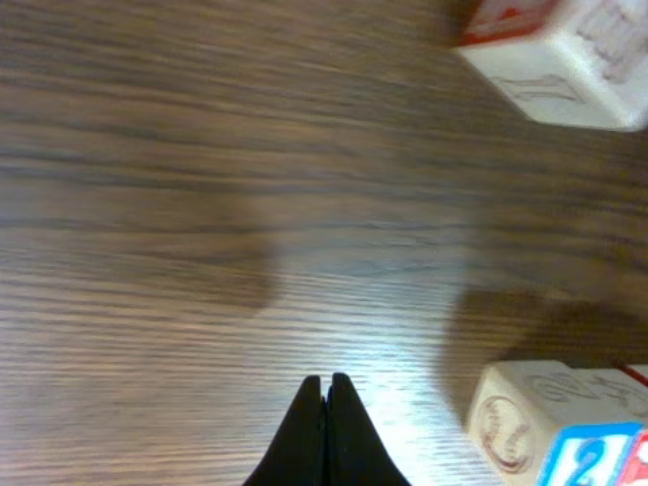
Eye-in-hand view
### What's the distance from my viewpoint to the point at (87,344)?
10.1cm

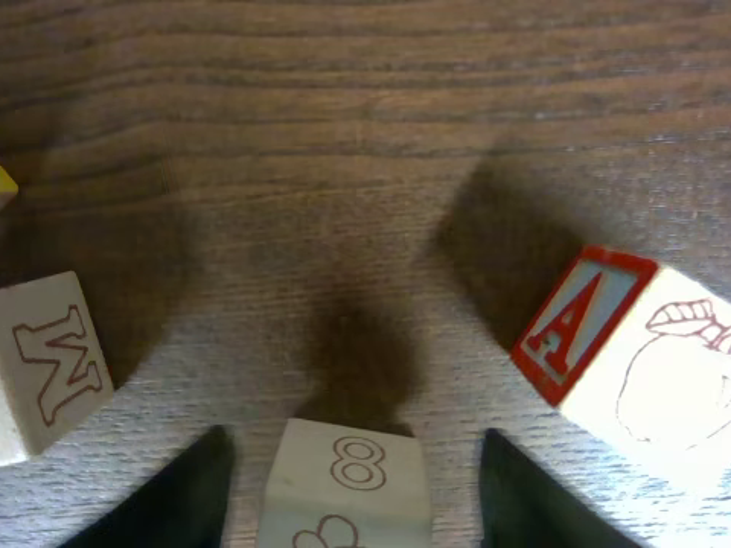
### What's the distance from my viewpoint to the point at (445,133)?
10.6cm

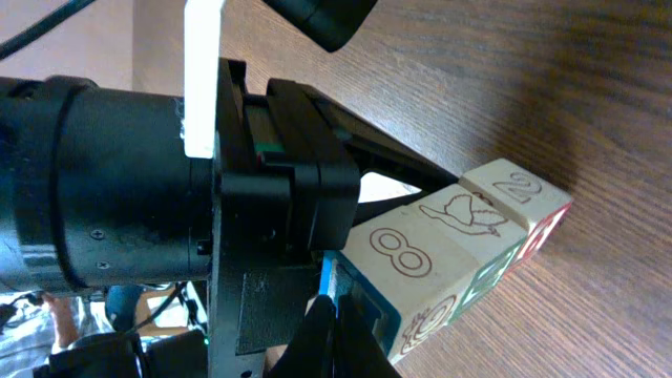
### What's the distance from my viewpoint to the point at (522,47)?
13.7cm

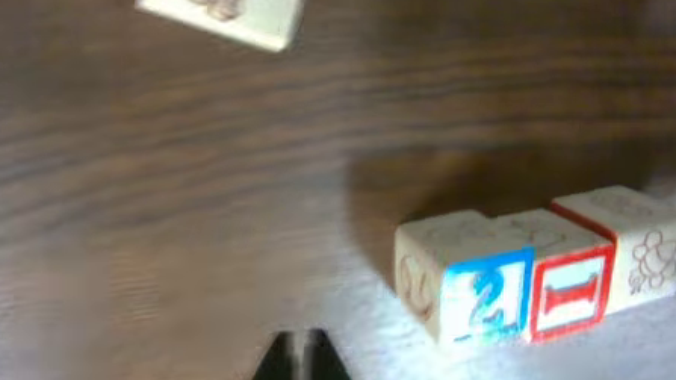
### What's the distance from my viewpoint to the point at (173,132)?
13.1cm

